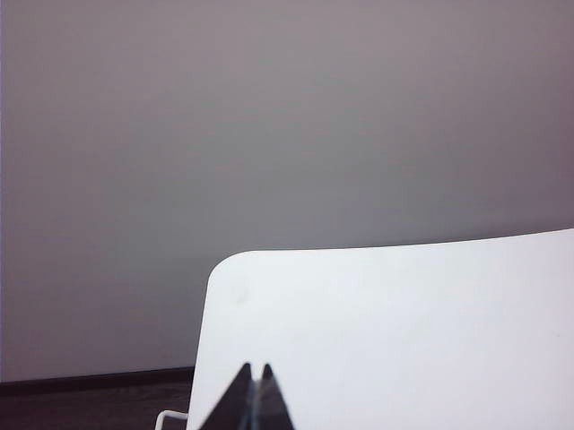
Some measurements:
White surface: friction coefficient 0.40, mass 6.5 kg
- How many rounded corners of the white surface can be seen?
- One rounded corner can be seen.
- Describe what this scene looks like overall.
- A plain white surface with a rounded corner, probably a tabletop, fills the lower right of the view in front of a bare grey wall. Dark gripper tips poke up at the bottom edge, and a dark floor shows at the lower left. Nothing appears to be resting on the white surface.
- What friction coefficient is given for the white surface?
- 0.40
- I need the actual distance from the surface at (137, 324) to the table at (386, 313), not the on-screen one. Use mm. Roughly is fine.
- Best guess: 771 millimeters.
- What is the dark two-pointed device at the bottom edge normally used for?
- Gripping and picking up objects
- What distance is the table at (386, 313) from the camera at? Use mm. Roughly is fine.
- About 395 millimeters from the camera.
